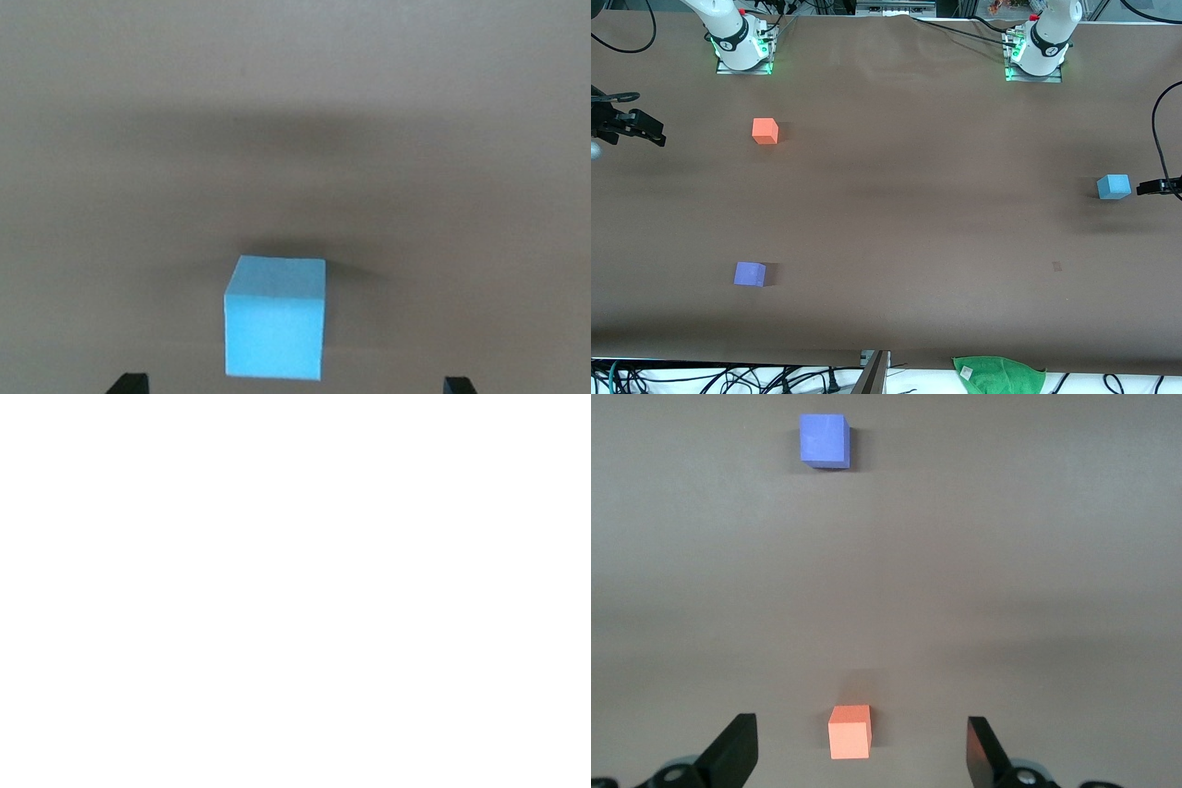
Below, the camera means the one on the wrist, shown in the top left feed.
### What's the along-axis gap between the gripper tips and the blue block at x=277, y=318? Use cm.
13.3

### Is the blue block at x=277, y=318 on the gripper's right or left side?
left

